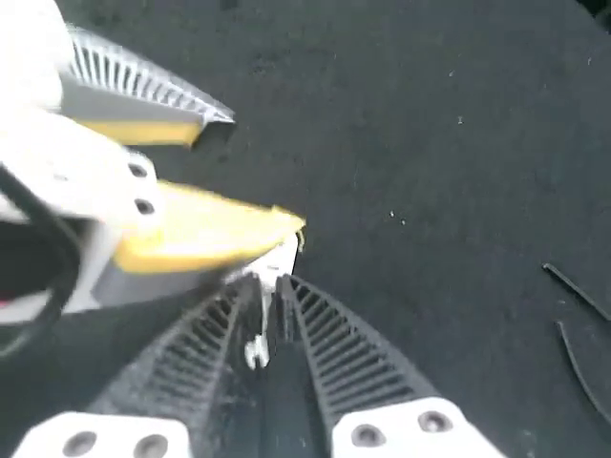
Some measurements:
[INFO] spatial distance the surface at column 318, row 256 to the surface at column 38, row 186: 17.8 cm.
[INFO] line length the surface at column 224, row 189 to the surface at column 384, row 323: 11.6 cm.
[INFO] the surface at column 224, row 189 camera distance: 24.4 cm.
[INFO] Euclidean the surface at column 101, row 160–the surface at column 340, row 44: 23.3 cm.
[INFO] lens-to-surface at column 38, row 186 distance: 7.7 cm.
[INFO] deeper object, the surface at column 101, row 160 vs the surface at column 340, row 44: The surface at column 340, row 44.
